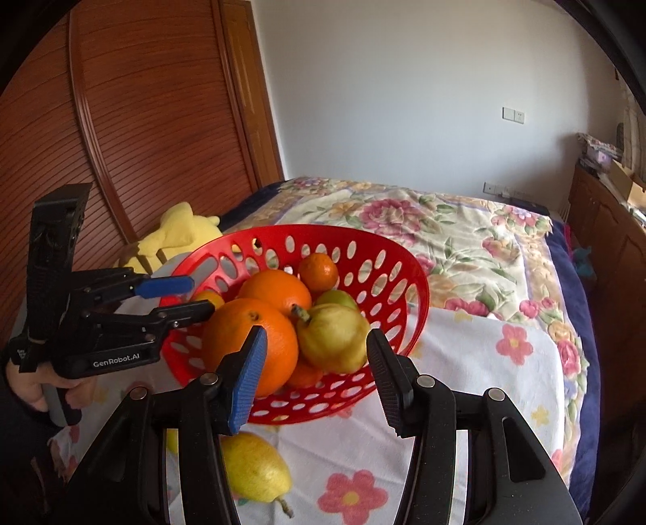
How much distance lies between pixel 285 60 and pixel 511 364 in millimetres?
2245

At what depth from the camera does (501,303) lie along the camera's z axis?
1.781ft

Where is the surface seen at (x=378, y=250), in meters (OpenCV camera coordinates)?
(0.065, -0.017, 0.251)

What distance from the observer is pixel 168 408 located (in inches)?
2.40

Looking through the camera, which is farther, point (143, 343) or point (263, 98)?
point (263, 98)

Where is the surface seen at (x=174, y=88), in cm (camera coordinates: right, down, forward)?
(-54.5, -69.0, 65.0)

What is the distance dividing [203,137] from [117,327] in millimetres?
1002

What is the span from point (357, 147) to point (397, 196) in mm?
971

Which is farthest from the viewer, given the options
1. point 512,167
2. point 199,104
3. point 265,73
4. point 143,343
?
point 265,73

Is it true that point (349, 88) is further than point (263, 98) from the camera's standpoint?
No

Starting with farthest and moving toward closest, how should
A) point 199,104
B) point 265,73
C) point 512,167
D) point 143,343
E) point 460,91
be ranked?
point 265,73
point 512,167
point 460,91
point 199,104
point 143,343

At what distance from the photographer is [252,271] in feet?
0.99

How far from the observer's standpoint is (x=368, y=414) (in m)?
0.20

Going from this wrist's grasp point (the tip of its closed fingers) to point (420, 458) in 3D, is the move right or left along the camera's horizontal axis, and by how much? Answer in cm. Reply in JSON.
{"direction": "right", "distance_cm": 2.5}

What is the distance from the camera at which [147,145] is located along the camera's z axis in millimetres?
652

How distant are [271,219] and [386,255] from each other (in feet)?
2.66

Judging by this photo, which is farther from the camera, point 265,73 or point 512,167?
point 265,73

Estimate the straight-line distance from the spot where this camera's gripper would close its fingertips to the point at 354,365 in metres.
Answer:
0.07

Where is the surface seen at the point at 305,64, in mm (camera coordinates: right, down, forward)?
(-82, -1585, 1458)

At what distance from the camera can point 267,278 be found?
0.24 meters

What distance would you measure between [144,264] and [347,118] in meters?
1.74

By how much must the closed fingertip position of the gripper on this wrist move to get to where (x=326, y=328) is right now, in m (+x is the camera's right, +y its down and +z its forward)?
(0.007, 0.008, 0.050)

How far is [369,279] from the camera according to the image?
0.859ft

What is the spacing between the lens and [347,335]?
0.18 meters

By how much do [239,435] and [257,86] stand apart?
2.22 meters

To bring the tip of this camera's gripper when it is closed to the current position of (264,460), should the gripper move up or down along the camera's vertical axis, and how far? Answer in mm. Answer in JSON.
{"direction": "down", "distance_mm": 101}

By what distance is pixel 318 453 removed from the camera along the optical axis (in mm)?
174
